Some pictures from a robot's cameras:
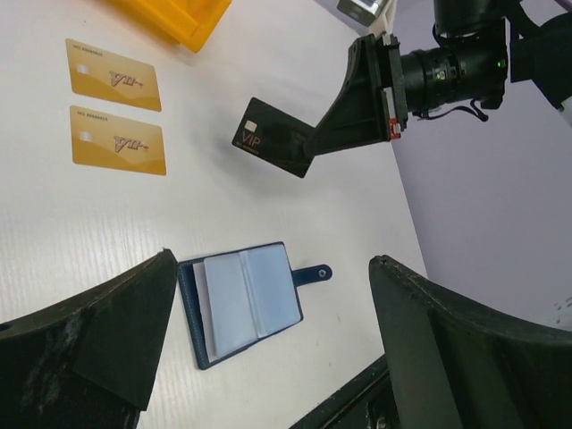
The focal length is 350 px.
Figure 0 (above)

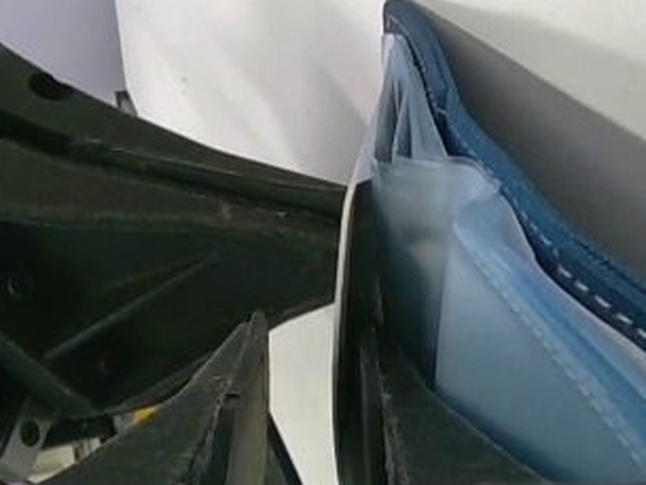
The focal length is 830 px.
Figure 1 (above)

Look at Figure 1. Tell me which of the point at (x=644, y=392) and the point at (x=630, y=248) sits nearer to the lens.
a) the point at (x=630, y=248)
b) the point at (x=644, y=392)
b
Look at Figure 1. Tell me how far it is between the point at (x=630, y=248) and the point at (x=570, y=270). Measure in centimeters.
1.6 cm
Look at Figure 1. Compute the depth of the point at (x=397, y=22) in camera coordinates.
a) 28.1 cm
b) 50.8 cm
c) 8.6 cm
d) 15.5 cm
d
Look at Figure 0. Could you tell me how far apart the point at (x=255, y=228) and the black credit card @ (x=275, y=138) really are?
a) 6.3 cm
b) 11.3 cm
b
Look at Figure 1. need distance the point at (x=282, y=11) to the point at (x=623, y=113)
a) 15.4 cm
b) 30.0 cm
a
